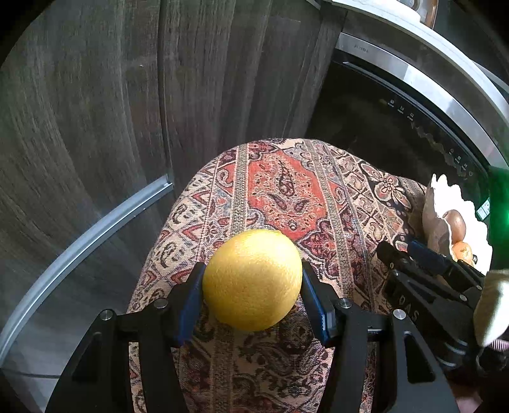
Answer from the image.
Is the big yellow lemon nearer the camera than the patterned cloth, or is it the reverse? The big yellow lemon, by the look of it.
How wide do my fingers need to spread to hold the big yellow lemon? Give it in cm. Looks like 5.1 cm.
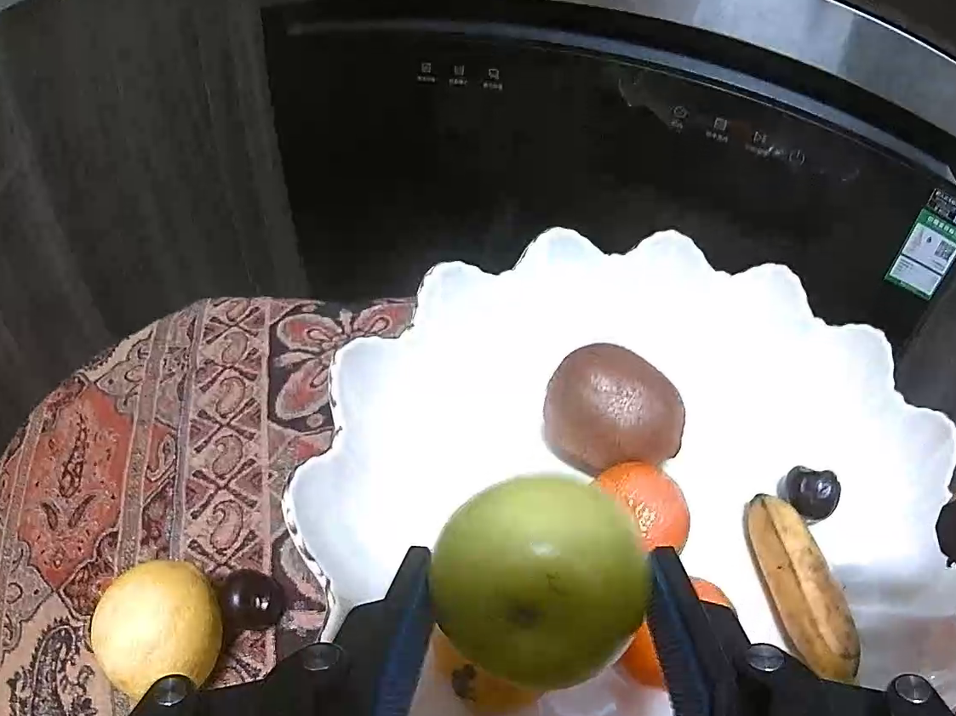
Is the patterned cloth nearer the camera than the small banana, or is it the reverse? The small banana, by the look of it.
